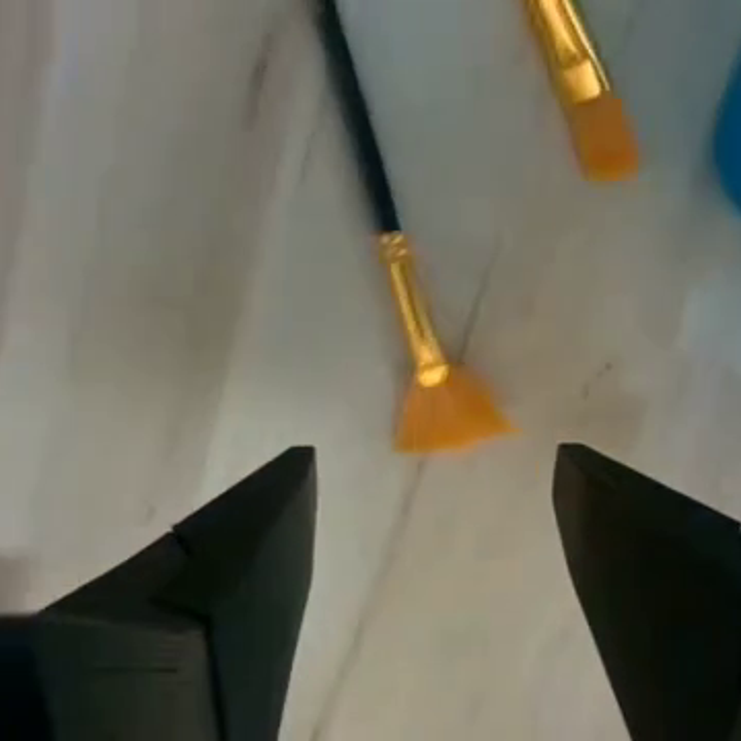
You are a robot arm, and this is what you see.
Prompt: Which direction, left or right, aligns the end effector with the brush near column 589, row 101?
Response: Right.

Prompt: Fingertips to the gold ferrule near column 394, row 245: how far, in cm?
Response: Approximately 4.9 centimetres.

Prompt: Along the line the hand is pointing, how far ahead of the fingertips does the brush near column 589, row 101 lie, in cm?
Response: Approximately 4.4 centimetres.

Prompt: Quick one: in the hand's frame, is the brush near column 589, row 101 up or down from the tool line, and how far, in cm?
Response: 5.8 centimetres up.

